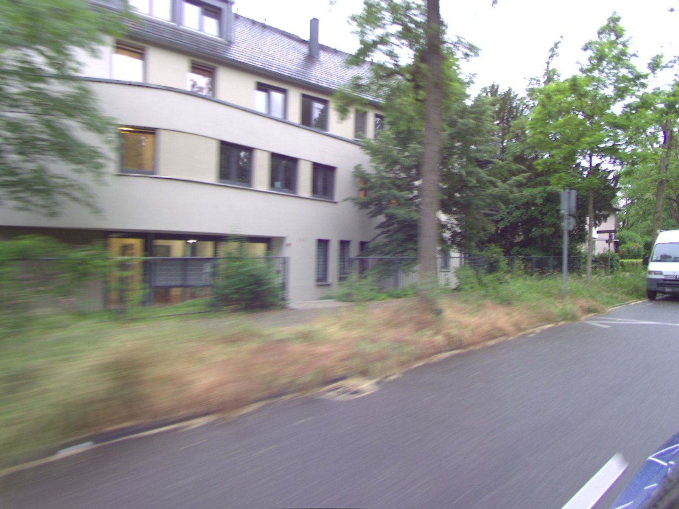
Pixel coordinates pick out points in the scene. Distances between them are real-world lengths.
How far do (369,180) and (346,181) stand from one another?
1.13m

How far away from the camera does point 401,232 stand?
49.6 ft

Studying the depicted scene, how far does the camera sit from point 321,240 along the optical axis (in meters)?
16.6

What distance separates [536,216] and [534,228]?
2.90 m

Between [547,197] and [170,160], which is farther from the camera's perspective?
[547,197]

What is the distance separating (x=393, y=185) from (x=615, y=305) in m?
7.47

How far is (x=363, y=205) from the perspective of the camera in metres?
16.0

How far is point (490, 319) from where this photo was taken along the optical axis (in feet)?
27.0

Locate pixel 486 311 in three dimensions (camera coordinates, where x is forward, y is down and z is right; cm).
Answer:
(920, 117, 315)

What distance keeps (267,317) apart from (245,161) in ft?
24.0

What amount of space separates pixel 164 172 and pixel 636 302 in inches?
600

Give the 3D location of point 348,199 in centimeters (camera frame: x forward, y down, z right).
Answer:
(1743, -217, 37)

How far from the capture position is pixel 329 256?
16.8 metres

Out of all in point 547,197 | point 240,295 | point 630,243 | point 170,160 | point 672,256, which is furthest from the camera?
point 630,243

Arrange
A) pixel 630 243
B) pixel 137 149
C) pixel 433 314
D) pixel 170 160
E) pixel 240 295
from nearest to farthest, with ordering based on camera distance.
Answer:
pixel 433 314, pixel 240 295, pixel 170 160, pixel 137 149, pixel 630 243

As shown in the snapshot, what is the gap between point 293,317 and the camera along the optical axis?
8796 mm

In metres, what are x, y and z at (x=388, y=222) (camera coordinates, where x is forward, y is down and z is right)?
(17.28, -1.26, 2.00)

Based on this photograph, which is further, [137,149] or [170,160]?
[137,149]

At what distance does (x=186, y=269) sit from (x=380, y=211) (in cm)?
741

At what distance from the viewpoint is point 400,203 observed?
47.5 ft

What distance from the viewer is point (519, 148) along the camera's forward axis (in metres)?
22.4

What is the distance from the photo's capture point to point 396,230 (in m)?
15.2

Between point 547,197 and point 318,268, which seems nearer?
point 318,268
